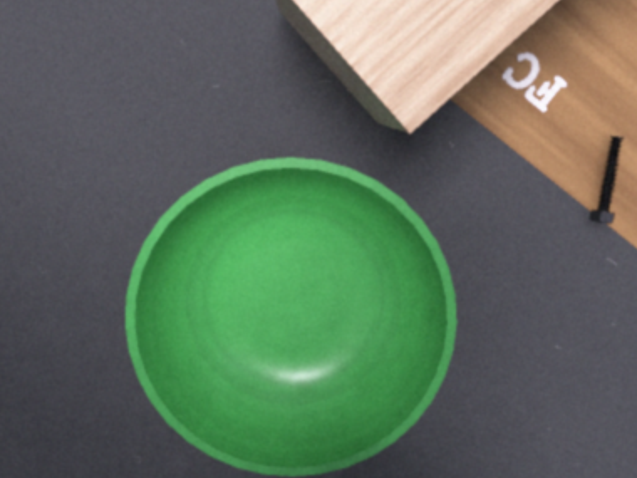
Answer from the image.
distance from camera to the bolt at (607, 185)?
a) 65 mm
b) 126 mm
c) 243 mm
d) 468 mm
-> c) 243 mm
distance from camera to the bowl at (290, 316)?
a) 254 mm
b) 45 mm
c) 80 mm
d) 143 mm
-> a) 254 mm
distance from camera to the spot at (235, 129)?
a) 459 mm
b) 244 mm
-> b) 244 mm
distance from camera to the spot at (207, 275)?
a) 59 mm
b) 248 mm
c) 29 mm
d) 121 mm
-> b) 248 mm
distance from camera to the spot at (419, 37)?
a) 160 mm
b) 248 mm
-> a) 160 mm
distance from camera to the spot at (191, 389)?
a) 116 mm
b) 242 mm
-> b) 242 mm
